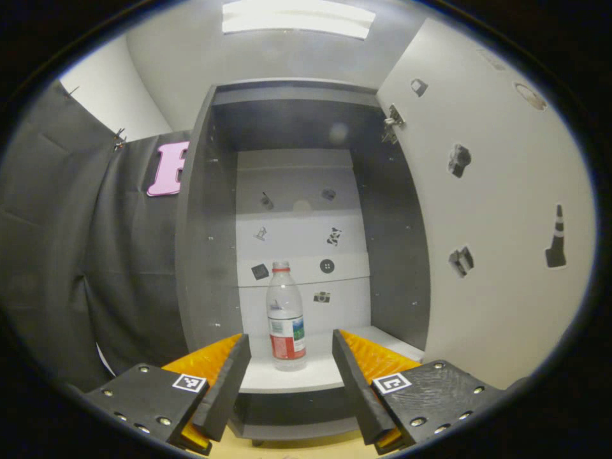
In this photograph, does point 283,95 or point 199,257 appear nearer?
point 199,257

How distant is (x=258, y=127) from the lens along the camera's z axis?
0.45m

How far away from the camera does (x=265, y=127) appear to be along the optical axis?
0.45 metres

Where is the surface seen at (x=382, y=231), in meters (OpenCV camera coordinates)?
(0.188, 0.004, 0.472)

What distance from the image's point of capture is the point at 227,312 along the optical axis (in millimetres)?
365

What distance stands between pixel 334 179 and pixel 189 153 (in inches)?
17.91

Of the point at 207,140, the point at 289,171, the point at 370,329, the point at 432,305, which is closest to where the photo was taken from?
the point at 432,305

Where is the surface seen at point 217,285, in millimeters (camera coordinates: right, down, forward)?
(-161, 118, 332)

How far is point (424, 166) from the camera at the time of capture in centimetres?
26.9

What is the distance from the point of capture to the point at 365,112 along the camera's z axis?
1.286 ft

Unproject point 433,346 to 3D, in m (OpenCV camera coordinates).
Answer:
(0.213, 0.213, 0.225)

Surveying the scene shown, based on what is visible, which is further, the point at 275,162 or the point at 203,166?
the point at 275,162

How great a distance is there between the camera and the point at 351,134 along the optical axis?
521 millimetres

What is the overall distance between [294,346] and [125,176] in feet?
3.48

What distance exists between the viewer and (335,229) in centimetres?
57.4

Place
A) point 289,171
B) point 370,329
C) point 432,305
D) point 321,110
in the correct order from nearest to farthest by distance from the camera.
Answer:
point 432,305, point 321,110, point 370,329, point 289,171

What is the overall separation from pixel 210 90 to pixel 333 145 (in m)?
0.42

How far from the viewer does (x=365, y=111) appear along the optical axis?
1.263 ft

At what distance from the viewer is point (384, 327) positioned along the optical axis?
443 mm

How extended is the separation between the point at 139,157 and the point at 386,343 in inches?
51.11

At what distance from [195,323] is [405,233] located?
0.40 m

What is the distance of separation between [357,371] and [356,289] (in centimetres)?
47.7

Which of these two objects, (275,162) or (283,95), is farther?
(275,162)
